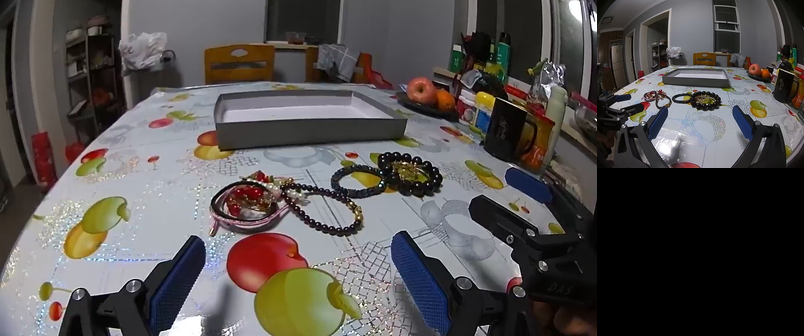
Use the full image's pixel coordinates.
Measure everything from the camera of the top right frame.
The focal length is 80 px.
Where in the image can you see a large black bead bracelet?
[706, 100]

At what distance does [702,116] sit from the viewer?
170 mm

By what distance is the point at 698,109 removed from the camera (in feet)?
0.64

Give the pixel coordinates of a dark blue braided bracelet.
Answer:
(681, 98)

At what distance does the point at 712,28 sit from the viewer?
1208 millimetres

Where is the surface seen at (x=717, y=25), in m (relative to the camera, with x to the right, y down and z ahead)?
(0.356, -1.188, 1.235)

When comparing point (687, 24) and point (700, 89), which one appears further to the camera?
point (687, 24)

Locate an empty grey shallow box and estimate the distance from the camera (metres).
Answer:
(695, 80), 0.310 metres

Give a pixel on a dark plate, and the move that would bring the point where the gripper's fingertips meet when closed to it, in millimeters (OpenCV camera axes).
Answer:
(752,75), offset (327, -92, 286)

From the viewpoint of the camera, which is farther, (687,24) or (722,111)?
(687,24)

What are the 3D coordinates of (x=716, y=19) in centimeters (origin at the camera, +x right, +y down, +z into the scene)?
(33.2, -131.8, 116.7)

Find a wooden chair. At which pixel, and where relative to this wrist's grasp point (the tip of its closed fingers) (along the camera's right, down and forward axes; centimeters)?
[704, 58], offset (9.0, -51.2, 128.7)

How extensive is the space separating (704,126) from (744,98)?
16.9 cm

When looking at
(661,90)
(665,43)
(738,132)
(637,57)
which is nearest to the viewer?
(738,132)

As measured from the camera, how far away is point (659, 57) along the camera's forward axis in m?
2.28

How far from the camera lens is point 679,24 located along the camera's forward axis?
1.27 meters

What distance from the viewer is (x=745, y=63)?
114.1cm

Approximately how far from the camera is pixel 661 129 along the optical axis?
127 mm

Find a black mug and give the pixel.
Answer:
(784,87)

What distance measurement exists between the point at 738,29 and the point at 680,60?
1386mm

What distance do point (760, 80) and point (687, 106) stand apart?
470mm

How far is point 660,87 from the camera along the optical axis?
31.6 cm

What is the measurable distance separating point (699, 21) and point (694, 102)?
5.297 ft
